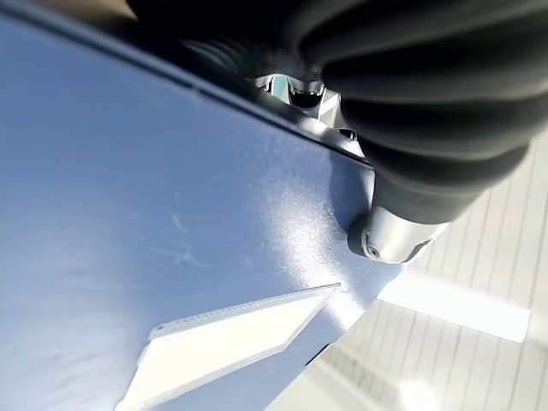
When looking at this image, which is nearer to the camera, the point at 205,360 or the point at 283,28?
the point at 283,28

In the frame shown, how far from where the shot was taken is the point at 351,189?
0.088 metres

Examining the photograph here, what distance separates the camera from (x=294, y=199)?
77 millimetres

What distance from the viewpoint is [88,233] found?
5.3 cm

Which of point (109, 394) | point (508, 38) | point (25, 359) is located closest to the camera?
point (508, 38)

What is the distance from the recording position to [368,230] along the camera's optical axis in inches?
3.83

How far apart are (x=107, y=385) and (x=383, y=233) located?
10.1cm

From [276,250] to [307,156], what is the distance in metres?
0.032

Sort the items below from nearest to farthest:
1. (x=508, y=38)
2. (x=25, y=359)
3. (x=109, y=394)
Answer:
(x=508, y=38) < (x=25, y=359) < (x=109, y=394)

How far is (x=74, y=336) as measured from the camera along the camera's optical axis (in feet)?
0.215

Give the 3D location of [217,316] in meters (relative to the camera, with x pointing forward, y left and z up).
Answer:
(0.092, 0.021, -0.033)

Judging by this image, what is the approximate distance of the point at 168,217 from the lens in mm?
60

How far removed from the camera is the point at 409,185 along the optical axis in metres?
0.066

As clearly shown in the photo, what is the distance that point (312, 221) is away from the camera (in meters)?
0.088

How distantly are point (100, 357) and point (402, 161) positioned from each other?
3.74 inches

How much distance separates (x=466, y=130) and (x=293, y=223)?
4.9 cm

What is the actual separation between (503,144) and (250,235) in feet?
0.195

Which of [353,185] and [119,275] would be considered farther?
[353,185]

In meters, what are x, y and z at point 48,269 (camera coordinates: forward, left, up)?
(0.053, 0.046, -0.009)

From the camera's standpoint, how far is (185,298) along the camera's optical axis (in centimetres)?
7.8

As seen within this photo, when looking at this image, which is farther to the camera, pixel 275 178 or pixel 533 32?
pixel 275 178

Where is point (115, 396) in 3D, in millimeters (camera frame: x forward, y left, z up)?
(89, 55, -58)

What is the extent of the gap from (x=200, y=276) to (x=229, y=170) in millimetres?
33
